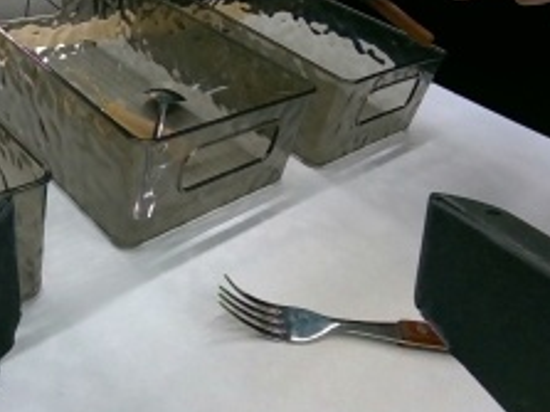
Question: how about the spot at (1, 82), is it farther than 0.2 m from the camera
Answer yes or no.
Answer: yes

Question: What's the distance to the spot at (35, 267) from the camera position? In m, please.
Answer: about 0.246 m

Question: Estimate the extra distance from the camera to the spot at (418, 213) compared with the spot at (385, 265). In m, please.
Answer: about 0.059 m

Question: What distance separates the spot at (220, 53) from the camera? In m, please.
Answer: about 0.403 m

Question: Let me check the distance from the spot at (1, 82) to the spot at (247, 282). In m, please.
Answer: about 0.212 m

